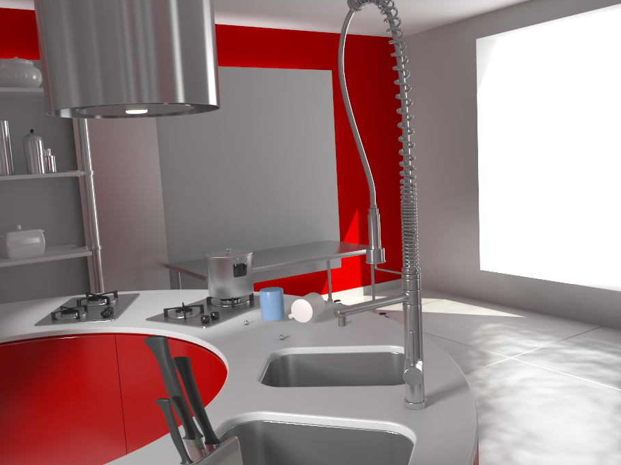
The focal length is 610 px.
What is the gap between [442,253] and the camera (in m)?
6.13

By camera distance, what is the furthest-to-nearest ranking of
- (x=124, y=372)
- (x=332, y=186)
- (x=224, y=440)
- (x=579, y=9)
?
(x=332, y=186), (x=579, y=9), (x=124, y=372), (x=224, y=440)

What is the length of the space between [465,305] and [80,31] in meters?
4.46

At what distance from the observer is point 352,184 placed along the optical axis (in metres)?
6.09

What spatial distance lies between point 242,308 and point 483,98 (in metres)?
4.06

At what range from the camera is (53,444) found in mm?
2198

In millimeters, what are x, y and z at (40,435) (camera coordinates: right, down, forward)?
(-978, 735, 2180)

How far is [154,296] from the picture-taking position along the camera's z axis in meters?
2.62

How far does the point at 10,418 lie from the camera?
2137 millimetres

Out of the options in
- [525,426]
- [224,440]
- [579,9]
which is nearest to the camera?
[224,440]

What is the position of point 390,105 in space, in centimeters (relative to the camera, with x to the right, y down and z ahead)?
(82, -130, 629)

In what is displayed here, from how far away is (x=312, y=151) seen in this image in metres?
5.44

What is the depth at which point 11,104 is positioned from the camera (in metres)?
4.06

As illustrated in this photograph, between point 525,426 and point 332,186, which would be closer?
point 525,426

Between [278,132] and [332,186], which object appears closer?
[278,132]

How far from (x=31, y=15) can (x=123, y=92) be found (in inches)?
116

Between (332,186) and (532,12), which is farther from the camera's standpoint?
(332,186)

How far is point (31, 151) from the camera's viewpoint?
3.68m

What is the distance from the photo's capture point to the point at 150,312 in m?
2.34

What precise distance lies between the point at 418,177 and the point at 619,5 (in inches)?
94.6

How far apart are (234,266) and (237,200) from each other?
280cm

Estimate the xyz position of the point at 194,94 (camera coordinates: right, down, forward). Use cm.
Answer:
(-41, -49, 214)

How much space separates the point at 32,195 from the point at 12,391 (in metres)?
2.36
